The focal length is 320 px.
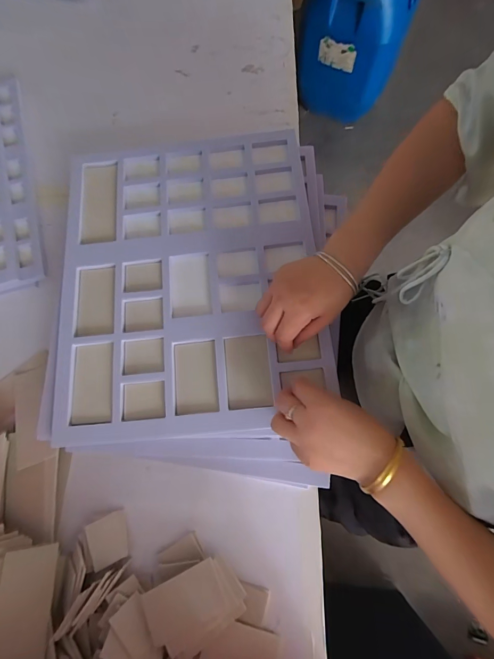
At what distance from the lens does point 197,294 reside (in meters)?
0.431

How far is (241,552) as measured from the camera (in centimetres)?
41.3

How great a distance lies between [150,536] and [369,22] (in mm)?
1553

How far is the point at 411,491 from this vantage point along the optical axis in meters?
0.296

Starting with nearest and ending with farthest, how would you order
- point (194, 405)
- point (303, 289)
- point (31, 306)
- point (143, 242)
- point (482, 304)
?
point (482, 304), point (303, 289), point (194, 405), point (143, 242), point (31, 306)

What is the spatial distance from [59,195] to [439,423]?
653 mm

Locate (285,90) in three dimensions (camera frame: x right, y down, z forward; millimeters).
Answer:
(71, -448, 604)

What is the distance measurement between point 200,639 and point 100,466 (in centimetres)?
23.0

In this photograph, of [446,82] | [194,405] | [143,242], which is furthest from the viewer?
[446,82]

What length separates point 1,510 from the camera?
39.4 cm

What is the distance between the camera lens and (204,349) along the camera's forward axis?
1.354ft

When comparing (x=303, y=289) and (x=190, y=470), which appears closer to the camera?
(x=303, y=289)

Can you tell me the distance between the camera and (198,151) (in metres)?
0.495

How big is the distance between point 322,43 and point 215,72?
0.842 m

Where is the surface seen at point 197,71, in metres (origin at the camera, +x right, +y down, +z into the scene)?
(-0.095, -0.499, 0.622)

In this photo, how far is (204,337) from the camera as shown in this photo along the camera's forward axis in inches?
16.32

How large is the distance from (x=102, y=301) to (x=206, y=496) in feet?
0.971

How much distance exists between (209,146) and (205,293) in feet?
0.785

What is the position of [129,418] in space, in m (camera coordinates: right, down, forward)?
(-0.144, 0.109, 0.392)

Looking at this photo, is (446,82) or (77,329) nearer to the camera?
(77,329)

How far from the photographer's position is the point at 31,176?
55.8 centimetres

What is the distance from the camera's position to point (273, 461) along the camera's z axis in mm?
408

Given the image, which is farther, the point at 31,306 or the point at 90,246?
the point at 31,306
